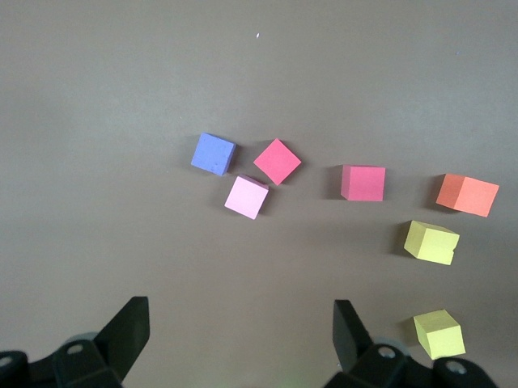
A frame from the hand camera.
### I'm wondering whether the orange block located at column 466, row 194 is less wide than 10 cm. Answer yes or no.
Yes

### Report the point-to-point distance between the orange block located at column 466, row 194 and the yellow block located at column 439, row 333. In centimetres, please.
26.7 cm

